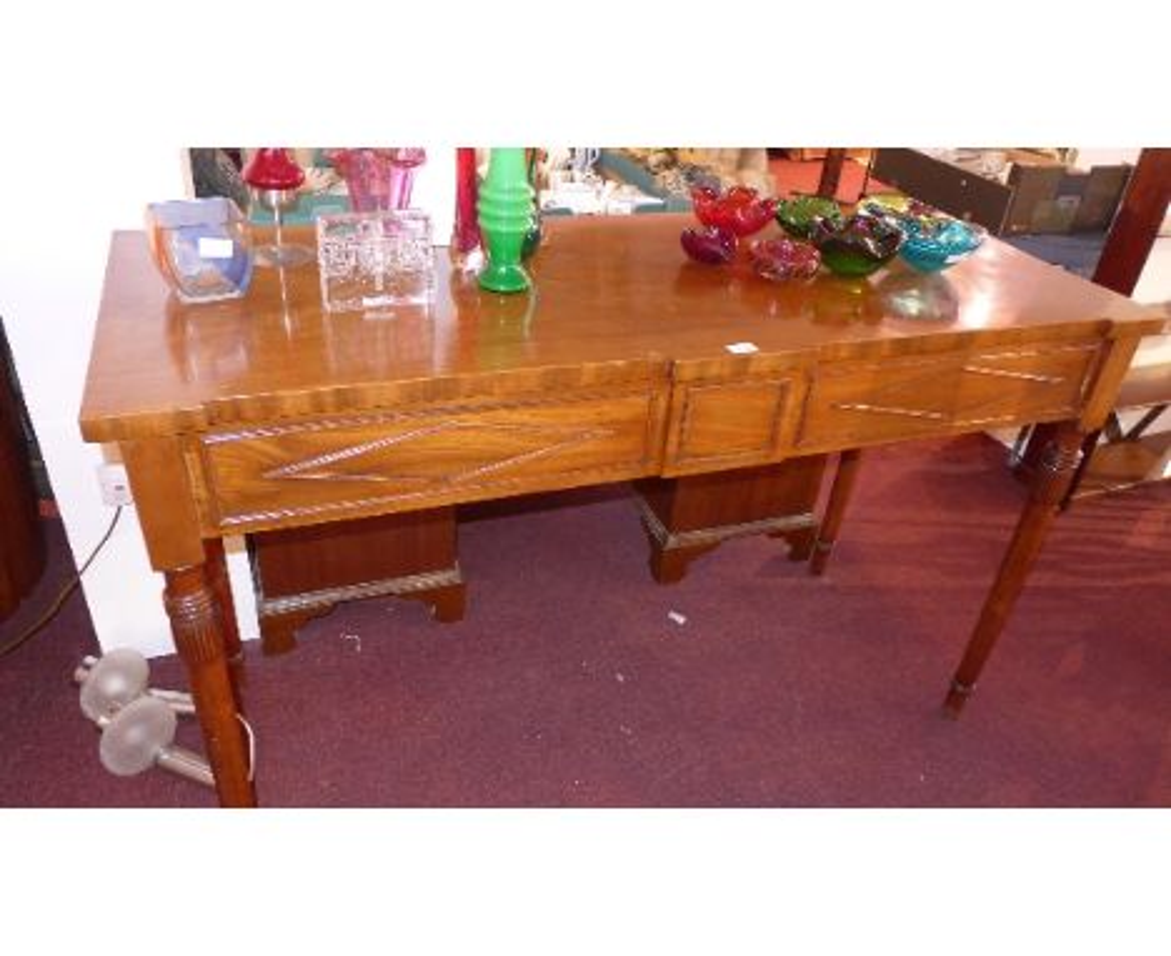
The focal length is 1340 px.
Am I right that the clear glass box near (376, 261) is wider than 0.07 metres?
Yep.

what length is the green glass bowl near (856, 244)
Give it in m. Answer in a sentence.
My estimate is 0.14 metres.

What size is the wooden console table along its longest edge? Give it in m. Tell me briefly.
About 1.48 metres.

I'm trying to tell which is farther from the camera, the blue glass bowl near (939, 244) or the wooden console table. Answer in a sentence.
The blue glass bowl, it's more distant.

